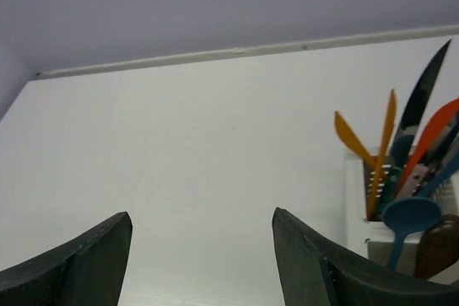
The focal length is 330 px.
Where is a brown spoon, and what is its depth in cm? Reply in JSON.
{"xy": [440, 246], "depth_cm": 26.2}
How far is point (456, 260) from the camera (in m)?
0.261
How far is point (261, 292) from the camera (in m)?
0.416
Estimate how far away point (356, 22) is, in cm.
62.8
